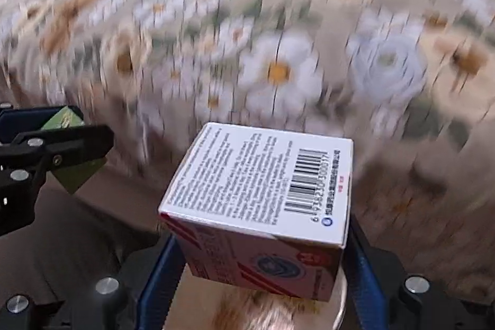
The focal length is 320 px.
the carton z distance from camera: 3.4 inches
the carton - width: 2.1 inches
